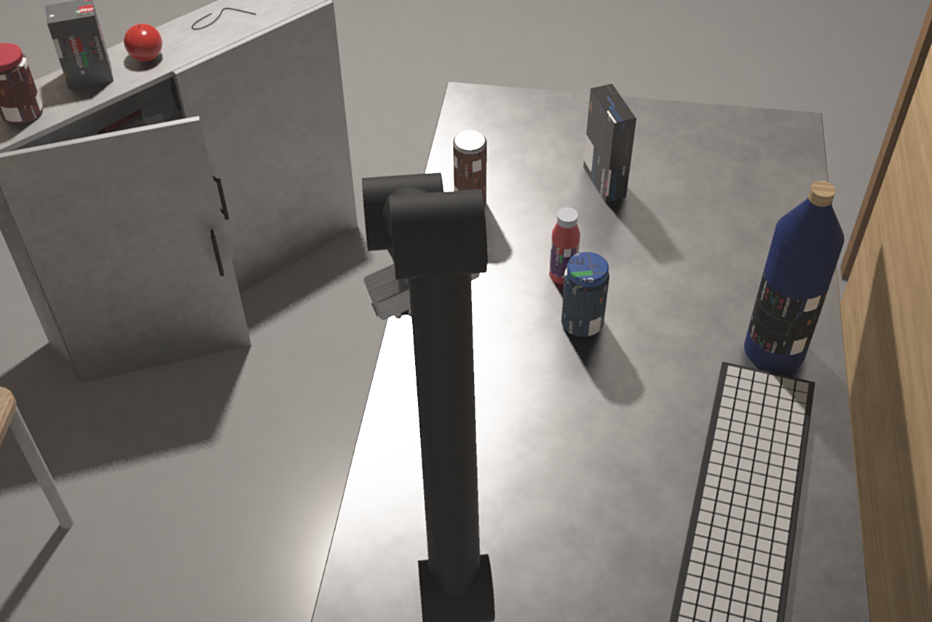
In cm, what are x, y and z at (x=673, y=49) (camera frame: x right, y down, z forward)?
(67.4, -84.7, 371.6)

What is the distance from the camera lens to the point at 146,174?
241.7 centimetres

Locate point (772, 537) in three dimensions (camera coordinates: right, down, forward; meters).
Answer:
(0.384, 0.284, 1.433)

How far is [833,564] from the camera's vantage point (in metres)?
1.42

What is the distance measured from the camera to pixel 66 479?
263.2 cm

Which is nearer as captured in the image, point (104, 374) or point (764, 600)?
point (764, 600)

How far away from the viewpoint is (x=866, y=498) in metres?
2.01

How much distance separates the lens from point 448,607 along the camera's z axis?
120.1 centimetres

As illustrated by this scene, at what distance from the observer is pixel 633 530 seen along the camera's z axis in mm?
1458

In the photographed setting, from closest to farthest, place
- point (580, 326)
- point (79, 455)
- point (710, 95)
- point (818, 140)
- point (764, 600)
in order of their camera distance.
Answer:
point (764, 600) < point (580, 326) < point (818, 140) < point (79, 455) < point (710, 95)

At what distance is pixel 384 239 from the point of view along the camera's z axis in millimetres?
1089

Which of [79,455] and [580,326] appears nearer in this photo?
[580,326]

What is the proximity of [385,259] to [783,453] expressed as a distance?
1734 millimetres

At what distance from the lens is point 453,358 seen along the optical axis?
101.4 cm

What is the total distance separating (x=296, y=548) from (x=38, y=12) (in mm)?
2321

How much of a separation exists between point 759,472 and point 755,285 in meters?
0.35

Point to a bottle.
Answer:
(795, 282)

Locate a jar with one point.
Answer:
(585, 294)

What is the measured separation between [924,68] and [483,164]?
778mm
